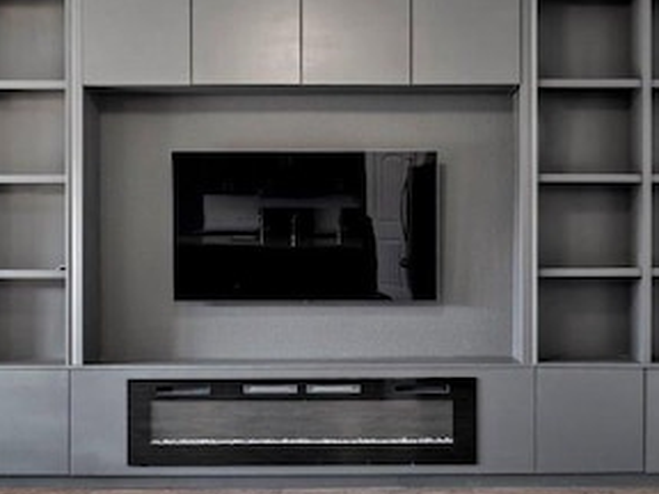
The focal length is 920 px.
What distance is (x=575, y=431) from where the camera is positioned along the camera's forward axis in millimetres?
4488

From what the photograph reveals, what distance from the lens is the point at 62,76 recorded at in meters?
4.93

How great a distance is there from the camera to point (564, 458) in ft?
14.7

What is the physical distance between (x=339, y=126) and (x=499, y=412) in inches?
67.8

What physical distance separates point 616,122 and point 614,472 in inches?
72.0

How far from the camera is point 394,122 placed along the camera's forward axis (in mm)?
4948

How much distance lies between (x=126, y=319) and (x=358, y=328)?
1244mm

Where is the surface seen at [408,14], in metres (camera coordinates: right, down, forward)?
(0.40, -1.15, 4.61)

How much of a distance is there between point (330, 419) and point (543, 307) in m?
1.27

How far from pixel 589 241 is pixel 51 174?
9.23ft

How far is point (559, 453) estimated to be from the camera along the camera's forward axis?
14.7ft

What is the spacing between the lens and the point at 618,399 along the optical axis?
4.47m

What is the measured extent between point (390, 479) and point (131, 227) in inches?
75.2

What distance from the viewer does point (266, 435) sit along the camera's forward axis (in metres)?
4.63

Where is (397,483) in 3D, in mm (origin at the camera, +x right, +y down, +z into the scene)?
(343, 1196, 4612)

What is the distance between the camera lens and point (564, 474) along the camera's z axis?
4509 mm

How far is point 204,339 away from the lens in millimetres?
4994

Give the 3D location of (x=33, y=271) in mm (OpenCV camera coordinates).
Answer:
(-1504, 125, 4792)
